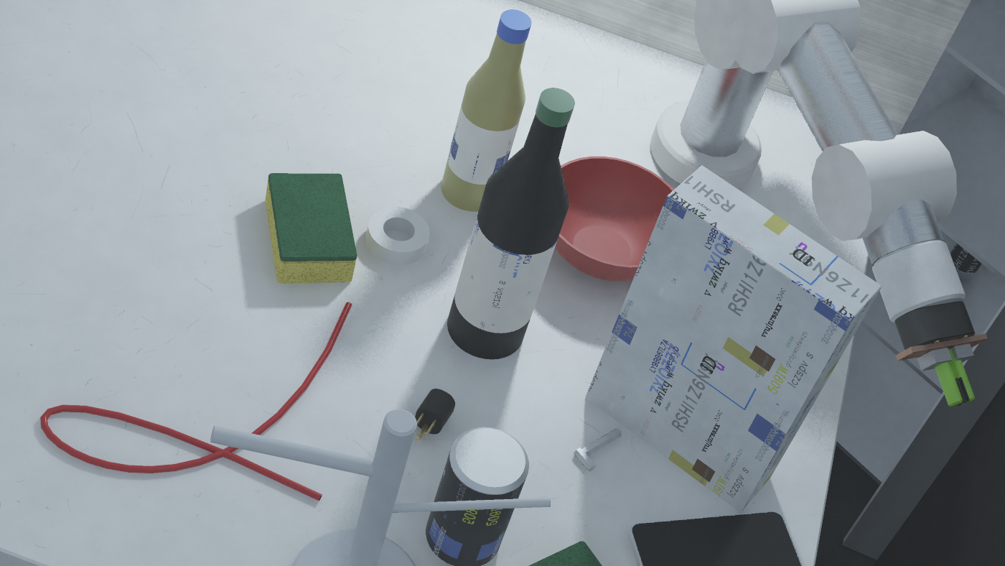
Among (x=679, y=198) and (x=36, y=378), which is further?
(x=36, y=378)

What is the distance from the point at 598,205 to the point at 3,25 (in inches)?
25.85

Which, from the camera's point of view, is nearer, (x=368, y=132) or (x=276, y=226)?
(x=276, y=226)

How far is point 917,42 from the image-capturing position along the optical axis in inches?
70.28

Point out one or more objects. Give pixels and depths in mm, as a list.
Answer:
- charger (434, 412): 1427 mm
- bottle (513, 238): 1399 mm

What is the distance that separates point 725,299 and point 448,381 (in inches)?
11.69

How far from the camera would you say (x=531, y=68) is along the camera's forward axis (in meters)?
1.819

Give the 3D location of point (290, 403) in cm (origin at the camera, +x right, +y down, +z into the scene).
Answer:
(-19.1, 10.8, 143.2)

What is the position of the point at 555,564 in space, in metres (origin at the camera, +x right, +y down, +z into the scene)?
(0.045, 0.239, 1.357)

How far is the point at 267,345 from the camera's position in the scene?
147.7 cm

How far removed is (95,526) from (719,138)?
779mm

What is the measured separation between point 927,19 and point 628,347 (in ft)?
1.947

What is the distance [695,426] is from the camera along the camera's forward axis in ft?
4.721

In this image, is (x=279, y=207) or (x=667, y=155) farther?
(x=667, y=155)

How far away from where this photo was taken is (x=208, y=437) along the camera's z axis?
1397mm

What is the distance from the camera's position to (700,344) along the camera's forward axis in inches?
54.33

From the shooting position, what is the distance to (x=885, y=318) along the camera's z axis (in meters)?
2.564

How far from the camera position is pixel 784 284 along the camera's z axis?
128.4cm
